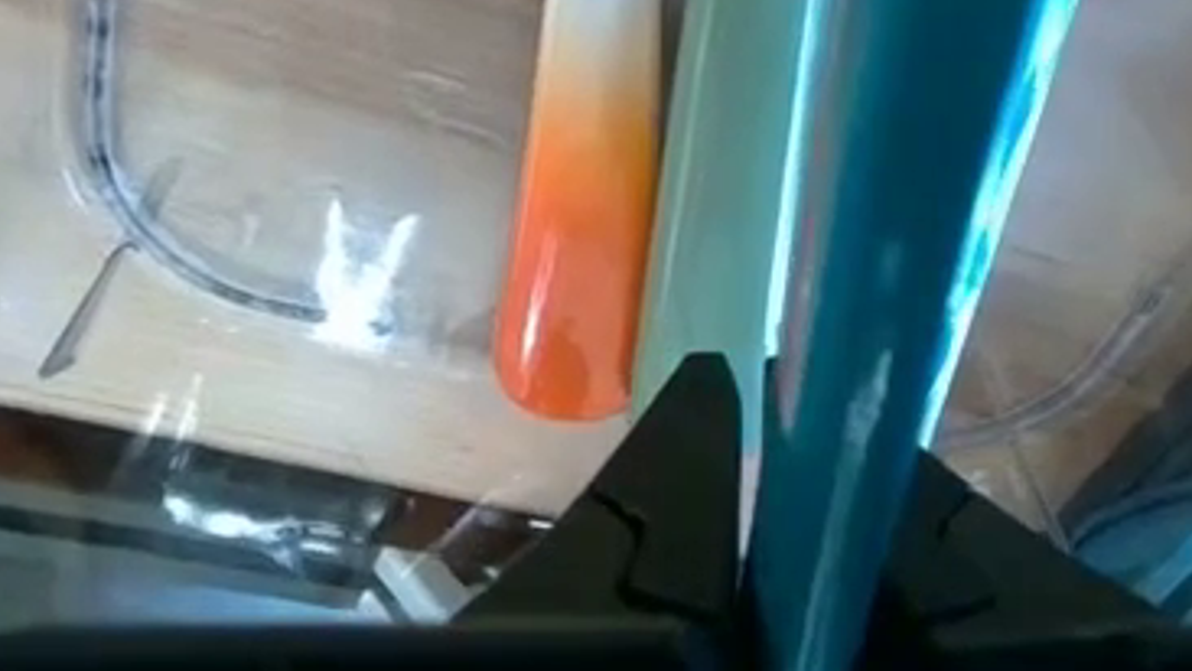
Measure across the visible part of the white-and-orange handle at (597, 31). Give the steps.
Physical size ≈ 1.3 cm
Opposite edges: (543, 25), (659, 39)
Apparent size = sqrt((659 - 543)^2 + (39 - 25)^2) = 117 px
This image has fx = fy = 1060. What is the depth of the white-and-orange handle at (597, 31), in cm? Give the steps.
Distance from the camera = focal length * physical size / apparent size = 1060 * 1.3 / 117 = 11.8 cm
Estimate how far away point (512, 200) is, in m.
0.132
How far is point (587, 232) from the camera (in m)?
0.125
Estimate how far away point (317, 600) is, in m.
0.177
